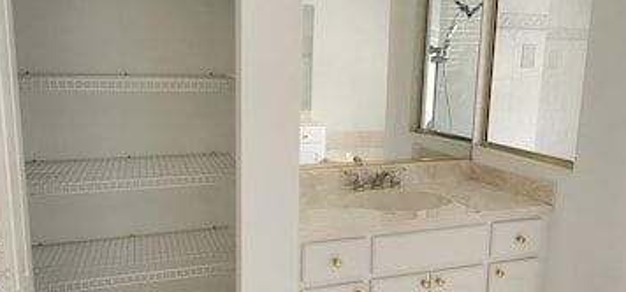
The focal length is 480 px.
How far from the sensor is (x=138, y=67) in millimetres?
2015

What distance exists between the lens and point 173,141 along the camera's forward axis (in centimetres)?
212

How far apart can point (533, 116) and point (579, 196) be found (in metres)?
0.52

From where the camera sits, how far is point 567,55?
91.4 inches

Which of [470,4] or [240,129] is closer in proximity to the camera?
[240,129]

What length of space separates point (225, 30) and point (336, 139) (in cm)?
72

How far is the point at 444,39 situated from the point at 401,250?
1185 mm

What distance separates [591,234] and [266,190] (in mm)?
1342

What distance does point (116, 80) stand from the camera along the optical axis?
1.71 m

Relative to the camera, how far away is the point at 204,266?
189 centimetres

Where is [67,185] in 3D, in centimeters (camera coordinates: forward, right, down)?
(169, -89, 14)

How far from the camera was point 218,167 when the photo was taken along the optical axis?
1.95 metres

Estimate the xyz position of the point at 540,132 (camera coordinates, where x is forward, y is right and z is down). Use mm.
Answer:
(2380, 1077, -63)

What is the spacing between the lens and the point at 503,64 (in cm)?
256

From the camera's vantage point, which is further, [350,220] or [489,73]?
[489,73]

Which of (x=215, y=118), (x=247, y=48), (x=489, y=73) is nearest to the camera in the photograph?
(x=247, y=48)

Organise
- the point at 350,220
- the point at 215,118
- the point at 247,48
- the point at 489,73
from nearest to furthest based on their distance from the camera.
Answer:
the point at 247,48 → the point at 350,220 → the point at 215,118 → the point at 489,73

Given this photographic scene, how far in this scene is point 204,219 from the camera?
2.24 m

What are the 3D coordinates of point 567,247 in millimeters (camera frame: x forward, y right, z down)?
(2111, 1063, 426)

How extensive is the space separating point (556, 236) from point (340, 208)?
37.8 inches

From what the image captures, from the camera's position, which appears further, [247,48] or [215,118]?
[215,118]

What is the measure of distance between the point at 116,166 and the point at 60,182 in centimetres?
29

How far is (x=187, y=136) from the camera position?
2.14 metres
